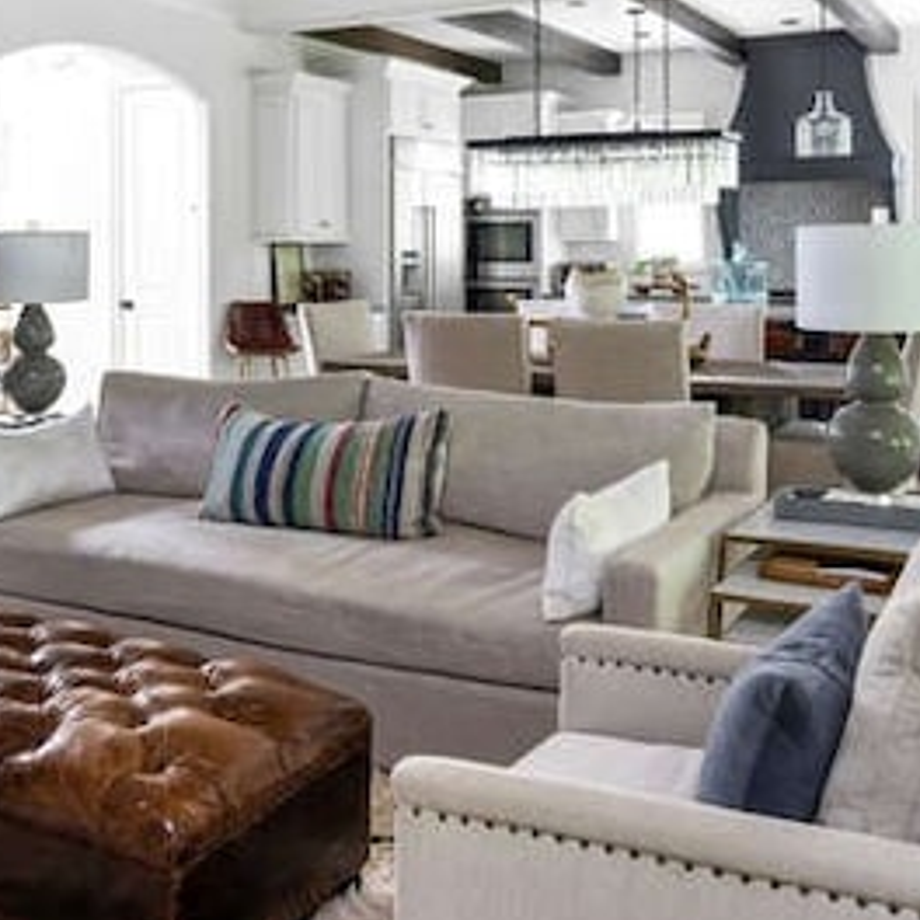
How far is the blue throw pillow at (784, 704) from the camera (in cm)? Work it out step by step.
Edge pixels: (850, 585), (776, 819)
Actual size ≈ 30.6 cm
Size in the image = √((850 - 776)² + (819 - 585)²) = 245 px
Focal length ≈ 1330 px
Depth = focal length · actual size / size in the image = 1330 · 30.6 / 245 = 166.1 cm
